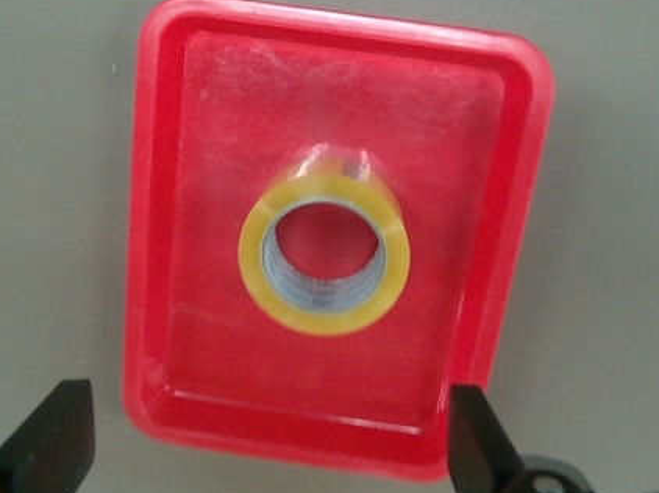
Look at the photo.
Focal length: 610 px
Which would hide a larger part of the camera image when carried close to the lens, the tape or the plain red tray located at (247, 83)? The plain red tray
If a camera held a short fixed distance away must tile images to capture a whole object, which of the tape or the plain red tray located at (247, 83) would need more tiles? The plain red tray
